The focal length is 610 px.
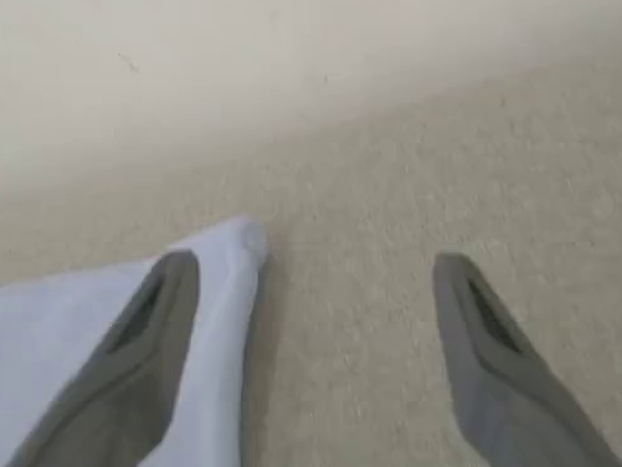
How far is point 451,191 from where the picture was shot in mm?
267

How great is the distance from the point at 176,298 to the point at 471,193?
7.51 inches

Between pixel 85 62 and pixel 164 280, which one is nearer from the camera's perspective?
pixel 164 280

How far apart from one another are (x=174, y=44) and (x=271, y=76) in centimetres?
7.0

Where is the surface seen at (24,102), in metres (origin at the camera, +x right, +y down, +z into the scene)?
(-0.206, -0.094, 0.434)

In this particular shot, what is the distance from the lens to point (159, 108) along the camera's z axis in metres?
0.45

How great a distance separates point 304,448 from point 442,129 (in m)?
0.16

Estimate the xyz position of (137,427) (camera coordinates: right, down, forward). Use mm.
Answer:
(-23, 26, 84)

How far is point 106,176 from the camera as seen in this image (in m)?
0.51

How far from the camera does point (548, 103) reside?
28.3 centimetres

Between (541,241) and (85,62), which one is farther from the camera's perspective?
(85,62)

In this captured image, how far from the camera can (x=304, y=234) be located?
0.28m

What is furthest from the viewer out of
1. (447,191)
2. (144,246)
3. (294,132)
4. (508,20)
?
(294,132)

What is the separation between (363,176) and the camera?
29.3cm

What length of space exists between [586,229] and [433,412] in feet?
0.30

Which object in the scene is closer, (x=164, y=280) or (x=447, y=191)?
(x=164, y=280)

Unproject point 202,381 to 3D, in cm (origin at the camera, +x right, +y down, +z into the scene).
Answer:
(-4.2, 5.7, 24.0)

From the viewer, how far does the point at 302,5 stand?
0.38m

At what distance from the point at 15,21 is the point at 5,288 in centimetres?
17.0

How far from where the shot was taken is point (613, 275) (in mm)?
219

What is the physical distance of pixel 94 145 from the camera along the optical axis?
476 millimetres

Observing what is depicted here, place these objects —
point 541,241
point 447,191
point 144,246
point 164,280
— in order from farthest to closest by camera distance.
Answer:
point 144,246, point 447,191, point 541,241, point 164,280

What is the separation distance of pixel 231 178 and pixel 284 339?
0.11 m
